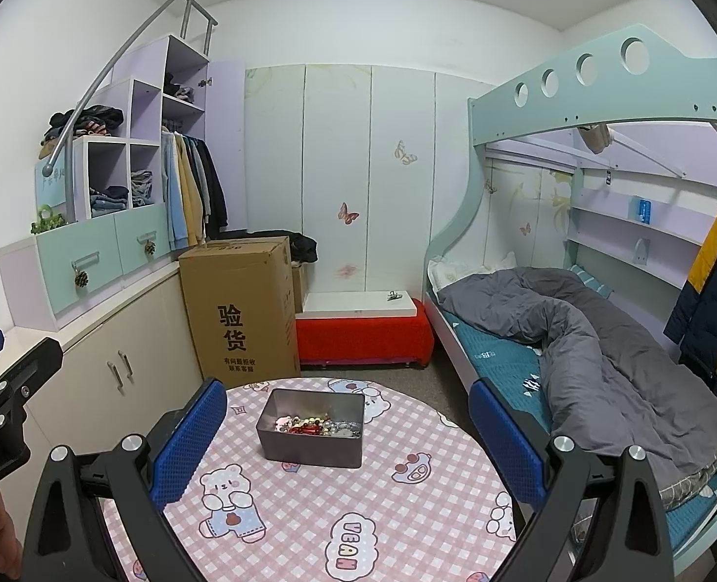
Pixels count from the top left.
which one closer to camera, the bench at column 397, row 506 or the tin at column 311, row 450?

The bench

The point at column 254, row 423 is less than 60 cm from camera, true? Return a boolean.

True

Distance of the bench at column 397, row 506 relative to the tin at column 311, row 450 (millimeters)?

137 mm

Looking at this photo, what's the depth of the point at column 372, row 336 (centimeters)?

164.3 cm

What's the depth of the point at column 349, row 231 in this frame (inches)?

71.1 in

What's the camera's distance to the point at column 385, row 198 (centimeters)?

174.5 cm

